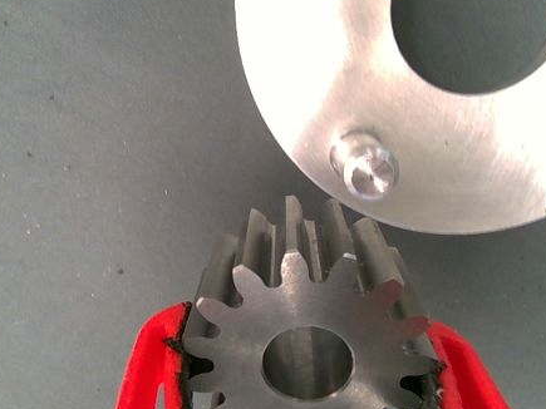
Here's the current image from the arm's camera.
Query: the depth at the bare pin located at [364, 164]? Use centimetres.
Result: Around 13.5 centimetres.
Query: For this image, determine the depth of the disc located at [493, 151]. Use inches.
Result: Its depth is about 5.8 inches.
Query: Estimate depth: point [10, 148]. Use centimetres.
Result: Roughly 15.4 centimetres from the viewpoint.
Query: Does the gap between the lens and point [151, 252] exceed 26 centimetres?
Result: No.
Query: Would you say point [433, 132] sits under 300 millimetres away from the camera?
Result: Yes.
